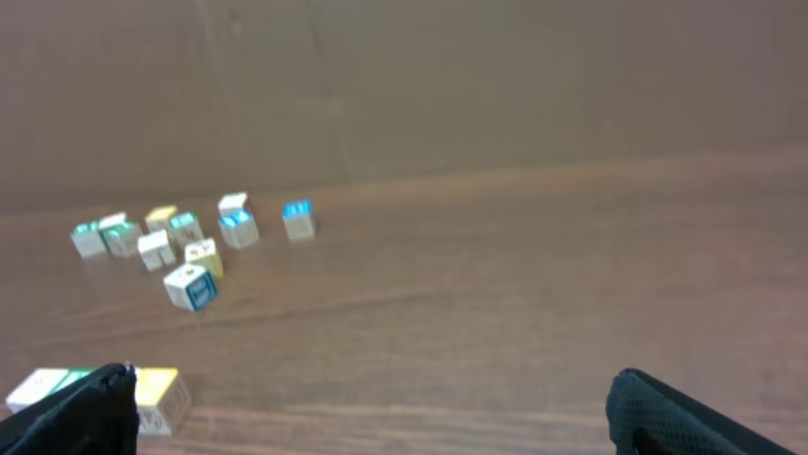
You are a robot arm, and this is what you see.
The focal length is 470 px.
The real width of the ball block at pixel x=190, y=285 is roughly 1.6 inches.
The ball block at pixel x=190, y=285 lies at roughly 16.7 inches from the camera.
